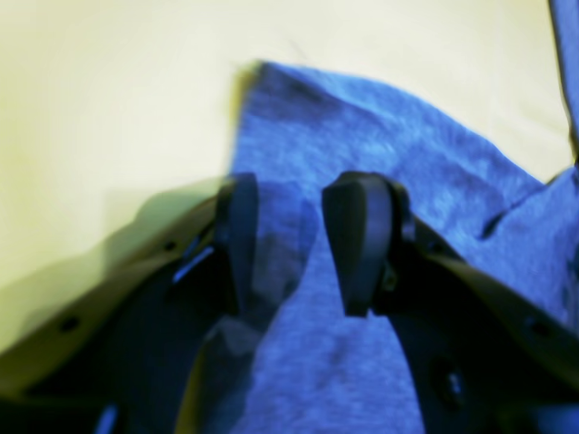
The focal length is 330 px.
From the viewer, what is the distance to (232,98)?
0.129m

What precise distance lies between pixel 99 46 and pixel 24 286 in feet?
0.247

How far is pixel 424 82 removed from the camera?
19.8 centimetres

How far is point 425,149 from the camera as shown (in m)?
0.187

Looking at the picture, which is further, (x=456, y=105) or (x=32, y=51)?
(x=456, y=105)

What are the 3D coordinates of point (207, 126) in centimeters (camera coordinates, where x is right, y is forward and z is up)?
(-3.0, 12.5, 3.4)

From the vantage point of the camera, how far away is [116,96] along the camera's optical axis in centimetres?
10.9

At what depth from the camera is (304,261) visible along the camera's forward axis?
0.150 m

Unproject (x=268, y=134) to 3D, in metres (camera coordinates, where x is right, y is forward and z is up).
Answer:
(-0.009, 0.138, 0.035)

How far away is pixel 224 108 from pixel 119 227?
0.057 meters

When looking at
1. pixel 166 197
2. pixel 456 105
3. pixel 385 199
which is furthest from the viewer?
pixel 456 105

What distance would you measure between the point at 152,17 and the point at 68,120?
0.149 feet

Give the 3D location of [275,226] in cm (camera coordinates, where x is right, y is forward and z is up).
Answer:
(-0.6, 14.5, -0.4)

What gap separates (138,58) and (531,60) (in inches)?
12.81

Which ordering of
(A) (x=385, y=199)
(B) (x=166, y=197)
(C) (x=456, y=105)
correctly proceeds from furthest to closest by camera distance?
(C) (x=456, y=105) → (B) (x=166, y=197) → (A) (x=385, y=199)

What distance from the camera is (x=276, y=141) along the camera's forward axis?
14.1 cm

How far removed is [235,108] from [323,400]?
0.140 m

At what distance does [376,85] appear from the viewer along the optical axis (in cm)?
16.6

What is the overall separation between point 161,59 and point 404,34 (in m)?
0.141

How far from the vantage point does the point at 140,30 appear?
0.113 meters

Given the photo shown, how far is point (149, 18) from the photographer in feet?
0.375
